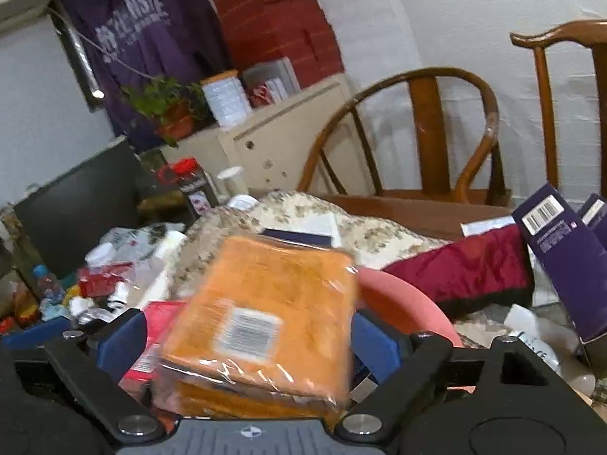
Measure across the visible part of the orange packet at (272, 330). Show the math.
Physical span ~ 5.5 cm
Endpoints: (176, 321), (349, 338)
Apparent span = sqrt((349 - 176)**2 + (338 - 321)**2) = 174 px
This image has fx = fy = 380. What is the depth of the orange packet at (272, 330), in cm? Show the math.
Distance from the camera = focal length * physical span / apparent span = 380 * 5.5 / 174 = 12.0 cm
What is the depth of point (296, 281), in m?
0.135
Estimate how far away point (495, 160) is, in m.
0.936
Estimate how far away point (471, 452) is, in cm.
4.3
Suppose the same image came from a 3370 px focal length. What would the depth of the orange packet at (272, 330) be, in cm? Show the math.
Distance from the camera = focal length * physical span / apparent span = 3370 * 5.5 / 174 = 106.5 cm
